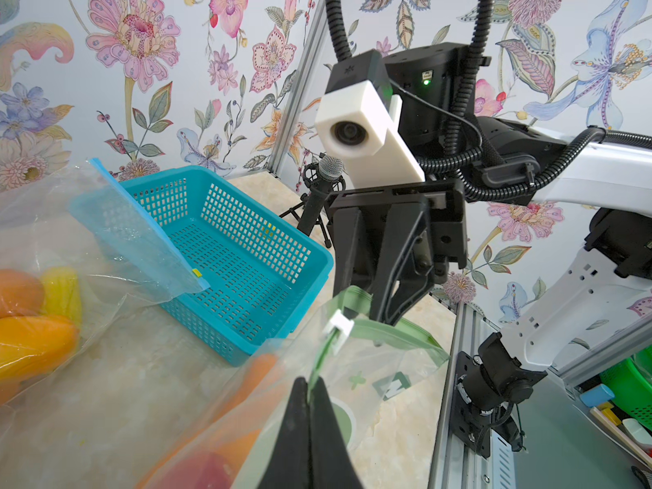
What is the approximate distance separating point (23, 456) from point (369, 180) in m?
0.404

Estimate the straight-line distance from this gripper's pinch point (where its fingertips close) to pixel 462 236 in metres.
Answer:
0.140

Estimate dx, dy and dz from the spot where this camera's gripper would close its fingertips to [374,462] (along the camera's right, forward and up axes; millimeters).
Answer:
(72, 303, -241)

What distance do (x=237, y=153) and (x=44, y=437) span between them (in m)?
0.689

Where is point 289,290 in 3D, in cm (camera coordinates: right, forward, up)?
(-7.5, 54.5, -8.6)

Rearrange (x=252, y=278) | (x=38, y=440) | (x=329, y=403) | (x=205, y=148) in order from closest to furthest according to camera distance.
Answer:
(x=329, y=403), (x=38, y=440), (x=252, y=278), (x=205, y=148)

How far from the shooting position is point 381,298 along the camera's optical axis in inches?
5.91

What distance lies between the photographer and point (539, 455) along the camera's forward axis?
543 mm

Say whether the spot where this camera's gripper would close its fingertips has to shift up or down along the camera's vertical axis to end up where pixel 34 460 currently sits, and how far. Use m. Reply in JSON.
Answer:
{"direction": "down", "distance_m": 0.149}

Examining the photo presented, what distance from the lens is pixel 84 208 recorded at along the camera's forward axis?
1.116ft

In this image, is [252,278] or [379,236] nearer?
[379,236]

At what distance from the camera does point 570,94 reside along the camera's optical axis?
0.602 m

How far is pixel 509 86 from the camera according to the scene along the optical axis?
2.095 ft

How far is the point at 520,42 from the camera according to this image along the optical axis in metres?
0.608

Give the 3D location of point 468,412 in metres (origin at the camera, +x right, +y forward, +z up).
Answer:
(0.257, 0.523, -0.285)

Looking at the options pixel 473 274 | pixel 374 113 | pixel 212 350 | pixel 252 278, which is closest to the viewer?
pixel 374 113

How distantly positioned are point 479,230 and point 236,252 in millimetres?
623

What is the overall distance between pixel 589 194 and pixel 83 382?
58.1cm

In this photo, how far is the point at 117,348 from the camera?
35.2 centimetres

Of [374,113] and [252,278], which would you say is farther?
[252,278]

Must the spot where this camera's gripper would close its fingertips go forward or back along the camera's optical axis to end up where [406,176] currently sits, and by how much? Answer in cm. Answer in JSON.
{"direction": "forward", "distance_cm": 8.4}

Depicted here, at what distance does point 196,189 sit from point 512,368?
642mm

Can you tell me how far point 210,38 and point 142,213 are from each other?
1.267ft

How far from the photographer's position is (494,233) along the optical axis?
2.422ft

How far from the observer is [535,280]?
735 mm

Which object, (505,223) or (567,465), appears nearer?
(567,465)

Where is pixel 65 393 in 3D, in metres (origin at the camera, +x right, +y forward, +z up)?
(-0.297, 0.297, -0.159)
